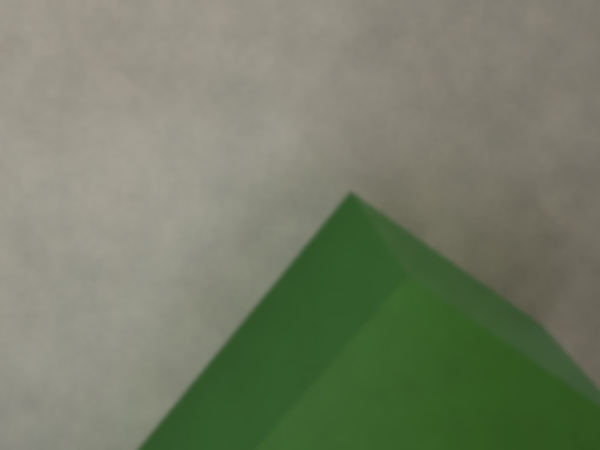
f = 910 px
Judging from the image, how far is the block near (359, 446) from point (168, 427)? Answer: about 0.044 m
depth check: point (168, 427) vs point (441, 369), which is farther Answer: point (168, 427)
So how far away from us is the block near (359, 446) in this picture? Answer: about 0.144 m
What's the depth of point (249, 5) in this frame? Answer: about 0.149 m
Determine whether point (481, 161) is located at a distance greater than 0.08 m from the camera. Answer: yes
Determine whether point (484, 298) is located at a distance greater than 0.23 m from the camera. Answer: no
